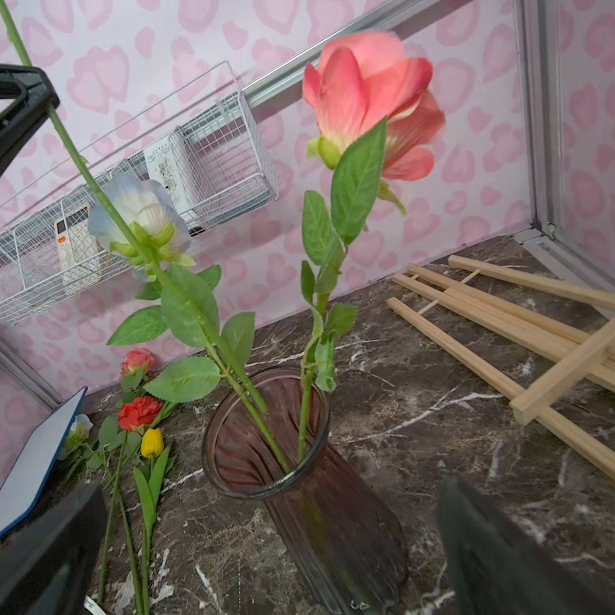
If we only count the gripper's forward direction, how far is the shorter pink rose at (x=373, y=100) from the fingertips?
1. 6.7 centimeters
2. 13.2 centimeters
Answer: 2. 13.2 centimeters
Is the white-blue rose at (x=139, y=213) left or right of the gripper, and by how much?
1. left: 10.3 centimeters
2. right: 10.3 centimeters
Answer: 1. left: 10.3 centimeters
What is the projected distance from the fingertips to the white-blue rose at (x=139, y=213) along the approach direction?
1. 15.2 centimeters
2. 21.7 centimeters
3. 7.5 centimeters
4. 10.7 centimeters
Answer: 2. 21.7 centimeters
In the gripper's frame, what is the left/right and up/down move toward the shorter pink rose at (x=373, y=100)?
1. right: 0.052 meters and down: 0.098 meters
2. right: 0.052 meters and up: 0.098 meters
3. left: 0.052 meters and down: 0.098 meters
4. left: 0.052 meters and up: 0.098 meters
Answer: 2. right: 0.052 meters and up: 0.098 meters
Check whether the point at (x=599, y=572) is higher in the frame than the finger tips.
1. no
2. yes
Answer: 1. no
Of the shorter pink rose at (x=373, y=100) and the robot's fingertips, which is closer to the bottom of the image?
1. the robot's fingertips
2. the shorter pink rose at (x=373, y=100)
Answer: 1. the robot's fingertips
